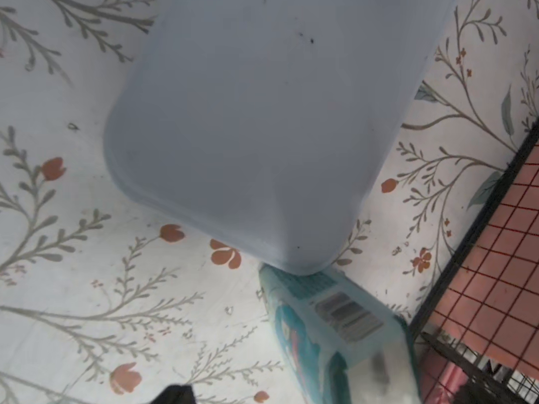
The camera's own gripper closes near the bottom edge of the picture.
Query: What horizontal-and-vertical displacement aligns the gripper with the stray tissue packet seen at [341, 357]?
Result: 0.6 cm right, 1.8 cm up
